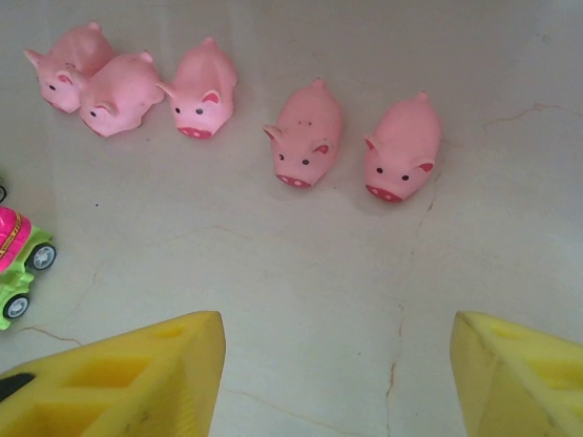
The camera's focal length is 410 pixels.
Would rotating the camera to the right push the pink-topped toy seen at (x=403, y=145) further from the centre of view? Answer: No
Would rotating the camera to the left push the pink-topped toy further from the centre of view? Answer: Yes
